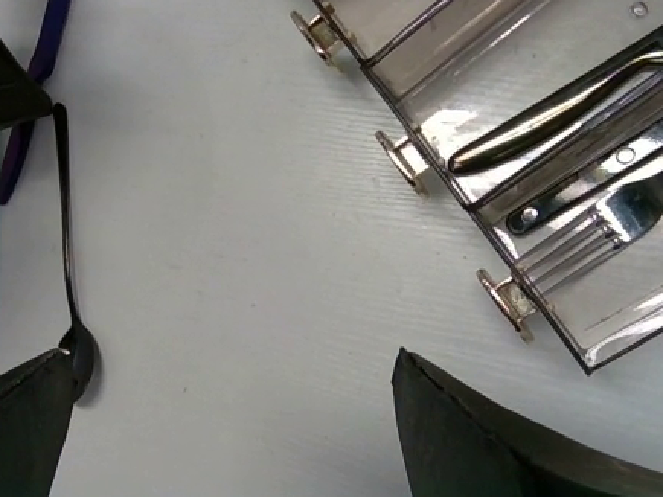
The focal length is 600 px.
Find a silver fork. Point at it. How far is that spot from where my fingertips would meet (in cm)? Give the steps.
Where the fingertips would meet: at (232, 364), depth ≈ 14.9 cm
Silver fork: at (628, 212), depth ≈ 26.8 cm
Ahead = object depth − fingertip depth = 26.8 − 14.9 = 11.9 cm
Right of the fingertips ≈ 17.5 cm
Down from the fingertips ≈ -5.5 cm
Distance = √(ahead² + right² + down²) = √(11.9² + 17.5² + (-5.5)²) = 21.9 cm
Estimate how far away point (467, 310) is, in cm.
30.6
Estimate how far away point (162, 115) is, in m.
0.38
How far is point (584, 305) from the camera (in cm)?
28.0
